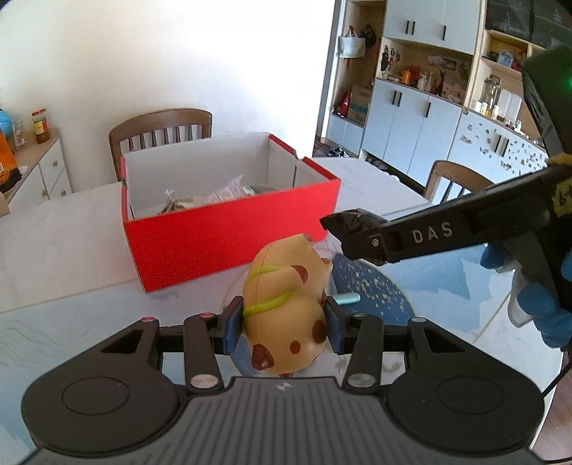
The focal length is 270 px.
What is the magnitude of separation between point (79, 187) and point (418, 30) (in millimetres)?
2665

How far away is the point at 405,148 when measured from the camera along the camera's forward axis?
2148 millimetres

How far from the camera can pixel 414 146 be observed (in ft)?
6.738

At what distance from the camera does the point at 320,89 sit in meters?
1.234

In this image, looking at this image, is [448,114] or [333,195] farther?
[448,114]

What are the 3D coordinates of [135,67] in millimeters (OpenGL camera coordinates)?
(-586, 679, -783)

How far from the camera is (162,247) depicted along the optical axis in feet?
0.873

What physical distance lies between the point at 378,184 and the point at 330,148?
257.0 cm

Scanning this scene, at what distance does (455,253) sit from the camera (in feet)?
1.414

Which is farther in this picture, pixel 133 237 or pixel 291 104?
pixel 291 104

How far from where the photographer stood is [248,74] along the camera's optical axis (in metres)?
1.034

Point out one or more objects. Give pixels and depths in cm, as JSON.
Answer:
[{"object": "dark blue speckled mat", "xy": [372, 286], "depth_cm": 34.8}, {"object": "table", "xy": [72, 250], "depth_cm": 32.6}, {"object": "tan squishy animal toy", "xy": [286, 315], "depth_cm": 11.5}]

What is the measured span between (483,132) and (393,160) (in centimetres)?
98.1

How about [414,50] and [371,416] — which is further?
[414,50]

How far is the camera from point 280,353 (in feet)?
0.360

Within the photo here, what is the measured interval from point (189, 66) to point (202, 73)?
66 millimetres

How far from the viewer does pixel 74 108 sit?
739 millimetres

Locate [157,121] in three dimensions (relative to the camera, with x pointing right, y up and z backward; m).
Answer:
(-0.501, 0.470, -0.917)
